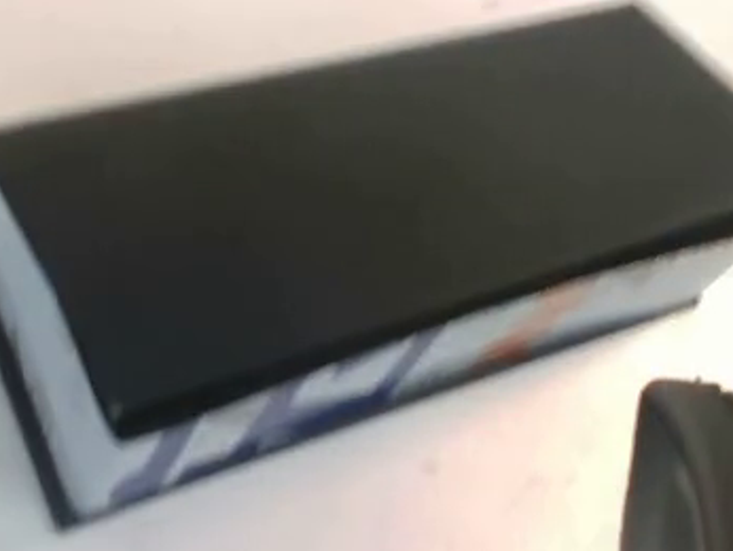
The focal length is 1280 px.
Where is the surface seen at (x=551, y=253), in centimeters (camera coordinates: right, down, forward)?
(3.4, -0.4, 24.2)

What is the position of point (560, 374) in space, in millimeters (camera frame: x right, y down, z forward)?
(41, 21, 281)

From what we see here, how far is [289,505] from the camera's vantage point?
24.5 cm

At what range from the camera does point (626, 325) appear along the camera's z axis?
292mm

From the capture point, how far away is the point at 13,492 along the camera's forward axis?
231mm

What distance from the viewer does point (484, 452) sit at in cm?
26.4

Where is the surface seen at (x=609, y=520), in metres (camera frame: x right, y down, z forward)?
(0.048, 0.049, 0.267)

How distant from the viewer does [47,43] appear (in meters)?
0.29

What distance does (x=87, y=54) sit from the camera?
28.9 cm

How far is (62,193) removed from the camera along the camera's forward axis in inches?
8.55

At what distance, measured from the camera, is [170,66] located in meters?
0.29

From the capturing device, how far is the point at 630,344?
29.3 cm
